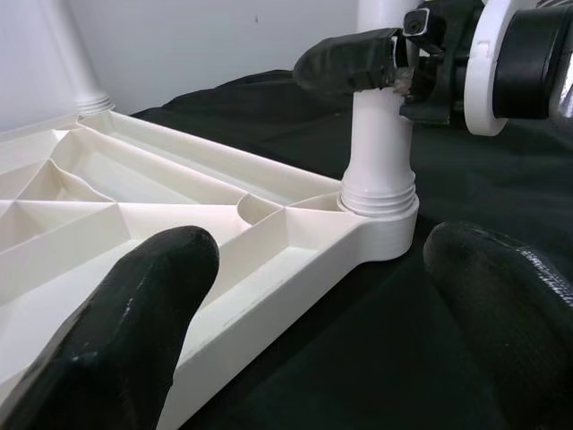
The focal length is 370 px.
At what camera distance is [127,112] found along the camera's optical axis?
23.21 inches

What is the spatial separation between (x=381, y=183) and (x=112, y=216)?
197mm

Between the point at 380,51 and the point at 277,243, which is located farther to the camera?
the point at 277,243

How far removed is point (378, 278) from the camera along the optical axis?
250 mm

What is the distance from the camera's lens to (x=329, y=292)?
24.2cm

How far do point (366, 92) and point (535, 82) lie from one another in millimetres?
83

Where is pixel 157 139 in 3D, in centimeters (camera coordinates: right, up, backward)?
(-14.8, 8.4, -41.3)

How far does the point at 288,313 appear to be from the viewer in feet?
0.699

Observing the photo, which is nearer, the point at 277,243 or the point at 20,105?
the point at 277,243

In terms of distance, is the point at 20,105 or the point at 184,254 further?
the point at 20,105

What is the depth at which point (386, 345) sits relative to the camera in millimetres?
210

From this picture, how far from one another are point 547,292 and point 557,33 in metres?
0.144

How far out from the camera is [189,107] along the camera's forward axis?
1.797 feet

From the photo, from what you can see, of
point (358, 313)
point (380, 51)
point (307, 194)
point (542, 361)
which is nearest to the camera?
point (542, 361)

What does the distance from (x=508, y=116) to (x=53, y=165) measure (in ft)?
1.276

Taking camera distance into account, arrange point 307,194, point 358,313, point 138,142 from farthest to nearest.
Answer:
point 138,142
point 307,194
point 358,313

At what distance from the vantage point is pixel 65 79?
0.517m

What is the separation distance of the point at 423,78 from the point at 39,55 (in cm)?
52.1

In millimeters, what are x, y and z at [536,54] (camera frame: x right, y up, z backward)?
(107, 69, -157)

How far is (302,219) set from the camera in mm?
254

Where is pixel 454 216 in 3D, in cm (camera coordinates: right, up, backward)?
(13.8, -0.2, -30.4)

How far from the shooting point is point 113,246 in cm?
27.9

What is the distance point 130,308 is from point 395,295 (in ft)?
0.669
